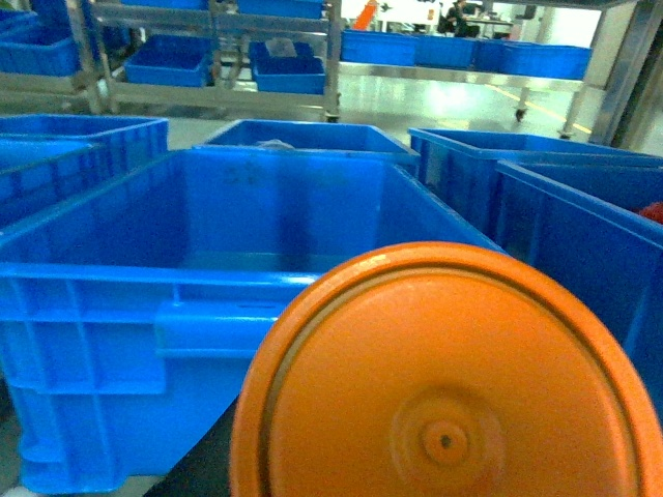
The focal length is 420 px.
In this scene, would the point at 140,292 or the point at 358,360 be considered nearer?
the point at 358,360

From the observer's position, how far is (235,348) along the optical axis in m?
0.226

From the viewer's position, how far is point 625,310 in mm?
404

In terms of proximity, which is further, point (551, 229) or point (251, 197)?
point (251, 197)

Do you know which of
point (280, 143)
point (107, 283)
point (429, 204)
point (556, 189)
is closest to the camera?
point (107, 283)

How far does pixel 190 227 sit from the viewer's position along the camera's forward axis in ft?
2.061

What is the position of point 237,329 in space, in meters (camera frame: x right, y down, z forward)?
(-0.054, 0.038, 0.223)

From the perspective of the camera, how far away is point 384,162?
62.0cm

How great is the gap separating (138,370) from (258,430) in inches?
7.58

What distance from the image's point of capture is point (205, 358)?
0.797ft

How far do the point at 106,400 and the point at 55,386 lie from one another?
29 mm

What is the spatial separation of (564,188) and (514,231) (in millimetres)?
145

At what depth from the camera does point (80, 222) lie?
32.8 cm

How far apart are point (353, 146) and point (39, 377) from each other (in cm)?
93.8

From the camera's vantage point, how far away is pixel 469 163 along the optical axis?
2.364ft

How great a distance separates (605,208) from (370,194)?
0.316 m

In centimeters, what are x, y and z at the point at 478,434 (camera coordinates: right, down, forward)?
(2.8, 3.6, 8.4)

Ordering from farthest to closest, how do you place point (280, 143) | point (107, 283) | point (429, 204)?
1. point (280, 143)
2. point (429, 204)
3. point (107, 283)

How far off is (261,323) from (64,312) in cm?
10.7

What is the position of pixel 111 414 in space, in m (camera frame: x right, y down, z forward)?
(-0.142, 0.098, 0.257)

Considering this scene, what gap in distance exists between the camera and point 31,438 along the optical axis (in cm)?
26.5

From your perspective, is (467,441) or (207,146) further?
(207,146)

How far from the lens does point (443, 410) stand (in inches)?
3.40
